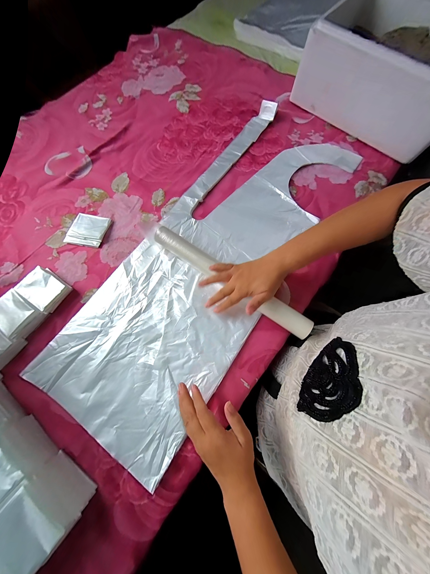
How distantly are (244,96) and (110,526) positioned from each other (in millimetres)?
1012

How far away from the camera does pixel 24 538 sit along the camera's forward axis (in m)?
0.24

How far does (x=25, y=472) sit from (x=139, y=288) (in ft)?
1.02

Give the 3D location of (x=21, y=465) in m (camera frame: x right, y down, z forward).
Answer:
(-0.277, 0.255, 0.273)

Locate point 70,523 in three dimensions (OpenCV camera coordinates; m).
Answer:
(-0.197, 0.324, 0.260)

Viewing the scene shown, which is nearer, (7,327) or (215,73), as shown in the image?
(7,327)

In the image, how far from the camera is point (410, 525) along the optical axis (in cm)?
12.7

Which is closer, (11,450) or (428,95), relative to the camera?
(11,450)

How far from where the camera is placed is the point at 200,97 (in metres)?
0.57

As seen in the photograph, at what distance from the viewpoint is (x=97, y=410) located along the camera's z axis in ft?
1.11

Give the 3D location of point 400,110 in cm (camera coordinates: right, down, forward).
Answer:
(40.9, -38.8, 42.0)

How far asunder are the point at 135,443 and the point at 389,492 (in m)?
0.34

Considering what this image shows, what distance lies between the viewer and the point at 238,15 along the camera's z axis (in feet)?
2.08

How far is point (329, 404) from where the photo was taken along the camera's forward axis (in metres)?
0.21

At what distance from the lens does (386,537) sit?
0.13 meters

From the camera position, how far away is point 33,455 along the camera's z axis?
0.29 meters

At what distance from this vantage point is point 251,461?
257 millimetres

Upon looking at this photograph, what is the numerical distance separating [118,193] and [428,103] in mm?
703

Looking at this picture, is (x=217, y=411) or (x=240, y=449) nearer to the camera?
(x=240, y=449)

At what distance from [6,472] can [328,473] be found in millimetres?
418

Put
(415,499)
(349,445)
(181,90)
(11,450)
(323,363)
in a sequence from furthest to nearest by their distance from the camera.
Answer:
(181,90) > (11,450) > (323,363) > (349,445) > (415,499)

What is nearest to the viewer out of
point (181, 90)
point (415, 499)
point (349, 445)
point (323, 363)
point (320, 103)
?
point (415, 499)

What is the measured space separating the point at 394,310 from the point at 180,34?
101.1 centimetres
